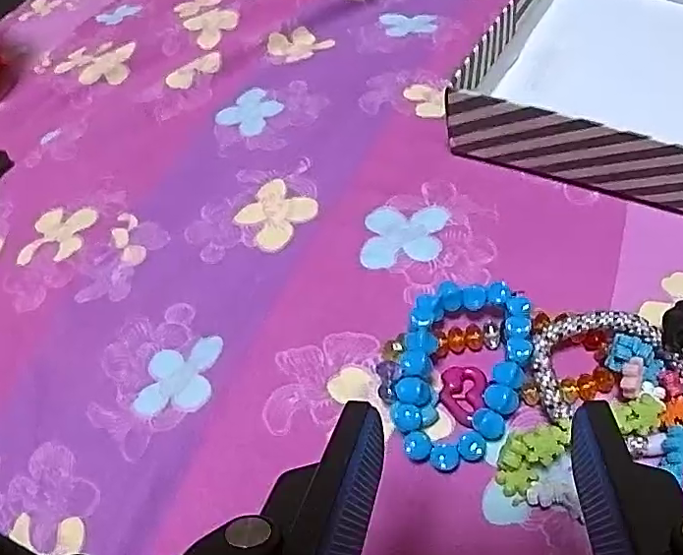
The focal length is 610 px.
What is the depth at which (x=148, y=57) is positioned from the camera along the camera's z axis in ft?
1.25

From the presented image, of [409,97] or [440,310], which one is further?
[409,97]

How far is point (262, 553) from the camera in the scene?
7.7cm

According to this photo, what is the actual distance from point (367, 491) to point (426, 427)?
9.5 cm

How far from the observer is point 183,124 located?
0.34 meters

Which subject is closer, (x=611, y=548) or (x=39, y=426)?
(x=611, y=548)

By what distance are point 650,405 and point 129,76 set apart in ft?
1.18

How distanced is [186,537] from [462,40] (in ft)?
1.04

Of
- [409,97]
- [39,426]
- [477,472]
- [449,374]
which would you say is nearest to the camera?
[477,472]

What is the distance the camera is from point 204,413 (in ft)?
0.72

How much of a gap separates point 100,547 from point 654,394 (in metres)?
0.20

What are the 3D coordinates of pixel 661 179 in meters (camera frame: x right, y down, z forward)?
(0.135, -0.042, 0.229)

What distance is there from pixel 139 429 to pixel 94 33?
0.38 m

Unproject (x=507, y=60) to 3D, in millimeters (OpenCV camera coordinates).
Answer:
(90, -122, 314)

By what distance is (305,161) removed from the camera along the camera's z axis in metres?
0.30

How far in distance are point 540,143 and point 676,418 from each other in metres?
0.14

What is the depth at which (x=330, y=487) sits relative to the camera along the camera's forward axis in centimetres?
9.2

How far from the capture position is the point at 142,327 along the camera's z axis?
25.1 cm

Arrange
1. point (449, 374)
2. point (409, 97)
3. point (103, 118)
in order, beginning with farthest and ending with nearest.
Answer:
point (103, 118)
point (409, 97)
point (449, 374)

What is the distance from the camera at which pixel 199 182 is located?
0.998ft

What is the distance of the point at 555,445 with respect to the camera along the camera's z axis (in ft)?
0.57

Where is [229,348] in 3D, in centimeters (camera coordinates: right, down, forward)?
(-4.5, 2.8, 23.7)

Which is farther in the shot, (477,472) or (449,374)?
(449,374)
